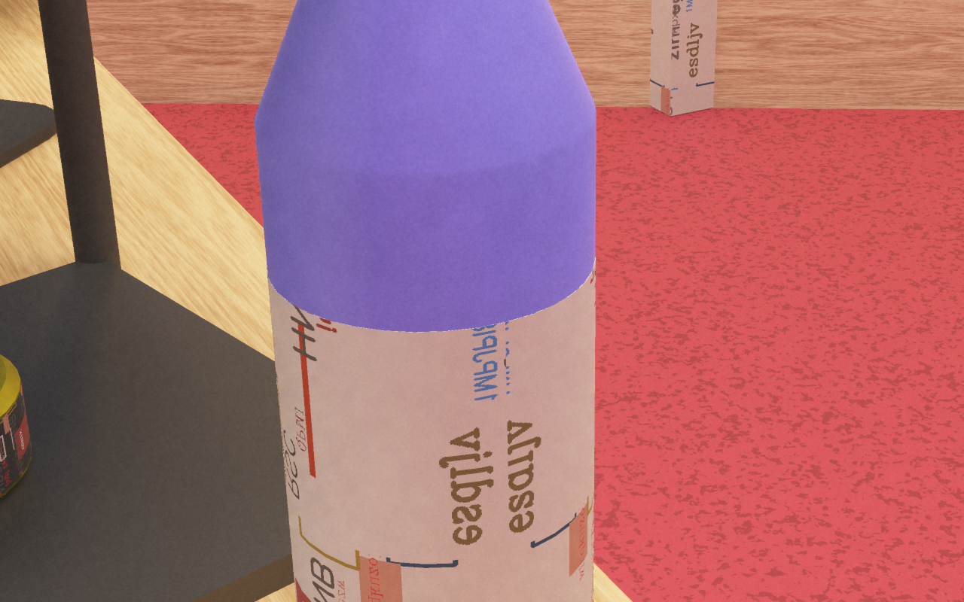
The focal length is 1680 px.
the point at (663, 462) observed depth: 1854 mm.
the point at (251, 150) distance to camera: 2751 mm.
camera range to the point at (49, 213): 806 mm.
the point at (293, 376) depth (from camera): 380 mm.
